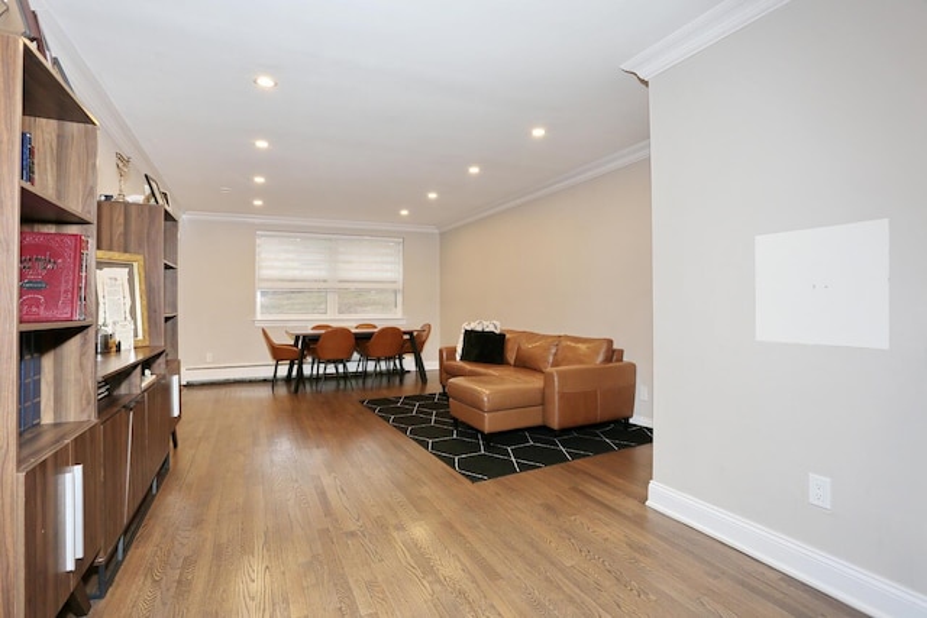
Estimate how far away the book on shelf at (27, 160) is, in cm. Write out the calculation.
Edge pixels: (27, 131), (27, 183)
Real span: about 16.0 cm
Apparent span = 183 - 131 = 52 px
Focal length: about 450 px
Depth = focal length * real span / apparent span = 450 * 16.0 / 52 = 138.5 cm
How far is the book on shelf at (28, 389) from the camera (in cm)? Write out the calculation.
Edge pixels: (30, 334), (29, 429)
Real span: about 33.7 cm
Apparent span = sqrt((30 - 29)^2 + (429 - 334)^2) = 95 px
Depth = focal length * real span / apparent span = 450 * 33.7 / 95 = 159.6 cm
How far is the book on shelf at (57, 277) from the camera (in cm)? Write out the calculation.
Edge pixels: (53, 232), (53, 322)
Real span: about 31.7 cm
Apparent span = 322 - 232 = 90 px
Depth = focal length * real span / apparent span = 450 * 31.7 / 90 = 158.5 cm
